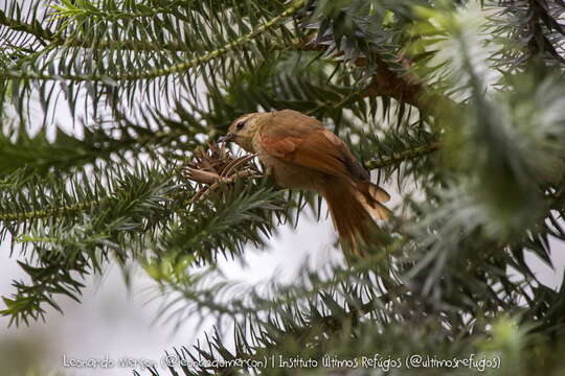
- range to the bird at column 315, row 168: 0.672 m
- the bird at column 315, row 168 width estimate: 0.043 m
